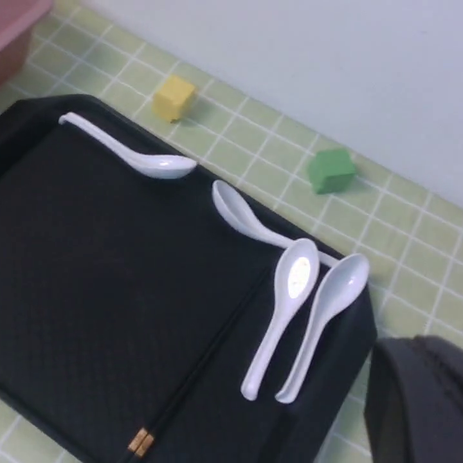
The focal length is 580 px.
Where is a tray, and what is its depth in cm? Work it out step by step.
Location: (66, 269)
Opposite edges: (33, 422), (209, 191)
Apparent span = √((209 - 33)² + (422 - 191)²) = 290 px
Real span ≈ 27.6 cm
Distance from the camera = focal length × real span / apparent span = 580 × 27.6 / 290 = 55.2 cm
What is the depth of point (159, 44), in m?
0.686
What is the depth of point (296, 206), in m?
0.603
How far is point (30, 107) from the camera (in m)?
0.602
